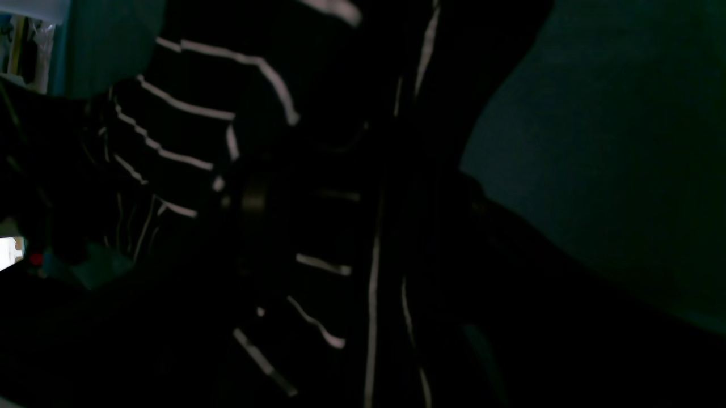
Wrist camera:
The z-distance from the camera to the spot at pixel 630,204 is 3.3 inches.
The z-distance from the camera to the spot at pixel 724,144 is 2.9 inches.
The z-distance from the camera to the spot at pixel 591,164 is 3.5 inches.
